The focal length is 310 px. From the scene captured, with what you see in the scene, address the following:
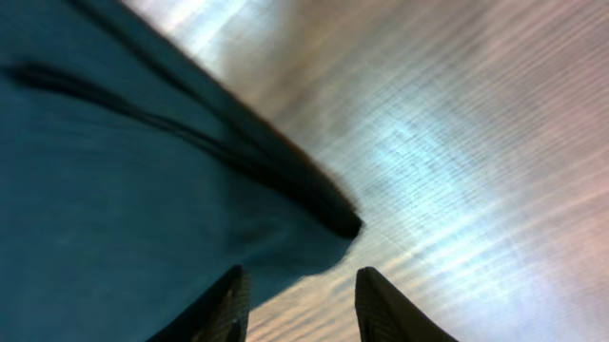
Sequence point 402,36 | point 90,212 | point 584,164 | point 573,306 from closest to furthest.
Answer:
1. point 402,36
2. point 584,164
3. point 90,212
4. point 573,306

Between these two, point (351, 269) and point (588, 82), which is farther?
point (351, 269)

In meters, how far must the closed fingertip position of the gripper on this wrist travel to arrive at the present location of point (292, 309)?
0.094

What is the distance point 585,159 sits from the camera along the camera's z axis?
0.118 meters

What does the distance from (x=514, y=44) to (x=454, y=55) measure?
0.060 feet

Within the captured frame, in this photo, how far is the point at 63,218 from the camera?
146 mm

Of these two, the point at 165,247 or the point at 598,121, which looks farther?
the point at 165,247

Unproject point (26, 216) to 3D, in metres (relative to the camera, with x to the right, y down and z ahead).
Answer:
(-0.131, 0.022, 0.145)

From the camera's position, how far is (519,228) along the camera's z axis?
0.139 meters

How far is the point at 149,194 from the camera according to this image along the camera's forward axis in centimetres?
13.9

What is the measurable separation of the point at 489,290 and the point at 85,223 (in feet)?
0.683

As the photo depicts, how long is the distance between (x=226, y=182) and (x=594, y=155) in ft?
0.480

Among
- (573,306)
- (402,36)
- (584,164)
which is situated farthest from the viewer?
(573,306)

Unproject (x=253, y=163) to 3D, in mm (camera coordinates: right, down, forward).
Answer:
(-20, -2, 129)

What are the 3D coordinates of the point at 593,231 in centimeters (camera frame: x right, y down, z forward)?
(13.2, 2.8, 13.8)

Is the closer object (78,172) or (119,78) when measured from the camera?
(119,78)

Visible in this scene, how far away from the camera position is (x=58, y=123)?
0.123 meters

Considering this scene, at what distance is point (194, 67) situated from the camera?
10.5cm

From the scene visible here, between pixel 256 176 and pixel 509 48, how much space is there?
10.1cm

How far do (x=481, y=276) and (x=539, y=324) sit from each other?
0.200 feet

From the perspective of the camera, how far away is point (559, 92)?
4.13 inches

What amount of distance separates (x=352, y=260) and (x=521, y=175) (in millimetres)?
82

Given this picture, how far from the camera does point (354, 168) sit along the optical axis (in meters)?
0.124

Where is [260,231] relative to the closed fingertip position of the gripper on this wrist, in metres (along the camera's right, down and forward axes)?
(-0.019, -0.006, 0.050)

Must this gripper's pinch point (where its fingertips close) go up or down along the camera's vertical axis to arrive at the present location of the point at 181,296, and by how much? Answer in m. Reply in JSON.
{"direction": "down", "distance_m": 0.034}

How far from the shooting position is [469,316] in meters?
0.176

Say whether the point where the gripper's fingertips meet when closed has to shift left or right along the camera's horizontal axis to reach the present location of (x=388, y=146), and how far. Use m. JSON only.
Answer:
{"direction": "right", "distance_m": 0.034}
